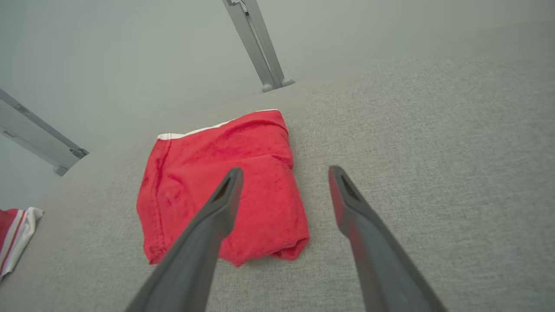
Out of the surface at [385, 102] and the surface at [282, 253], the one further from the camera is the surface at [385, 102].
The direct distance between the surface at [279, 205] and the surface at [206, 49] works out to 0.598 m.
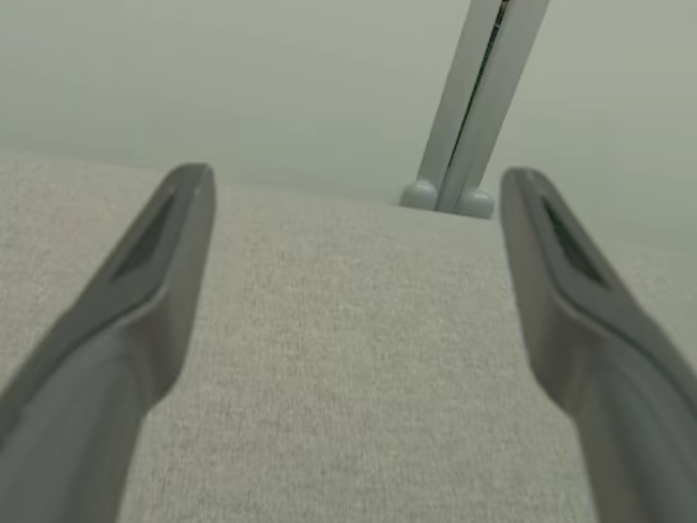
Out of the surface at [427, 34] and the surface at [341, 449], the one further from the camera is the surface at [427, 34].
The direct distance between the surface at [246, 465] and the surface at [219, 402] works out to 0.031 m.
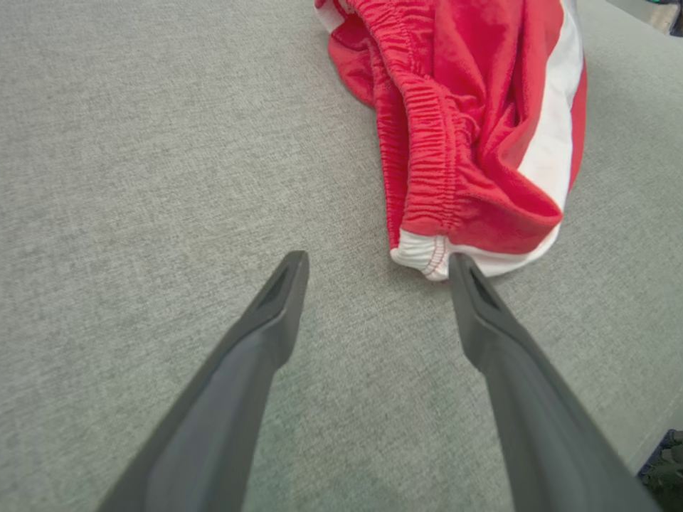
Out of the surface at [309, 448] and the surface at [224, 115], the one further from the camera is the surface at [224, 115].
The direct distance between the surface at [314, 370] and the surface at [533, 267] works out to 0.110 m.
